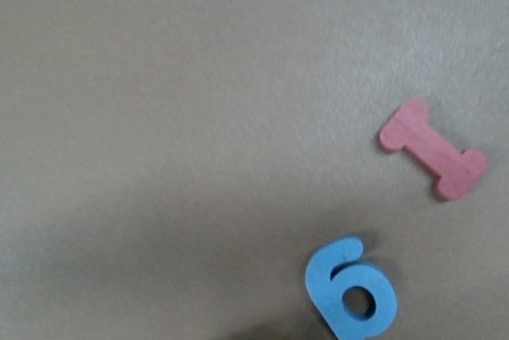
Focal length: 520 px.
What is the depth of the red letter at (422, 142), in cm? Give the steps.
Physical size ~ 3.2 cm
Edges: (392, 116), (472, 185)
Apparent size = sqrt((472 - 392)**2 + (185 - 116)**2) = 106 px
Depth = focal length * physical size / apparent size = 520 * 3.2 / 106 = 15.7 cm
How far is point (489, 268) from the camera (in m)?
0.17
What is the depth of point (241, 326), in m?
0.17
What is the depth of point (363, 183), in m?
0.17
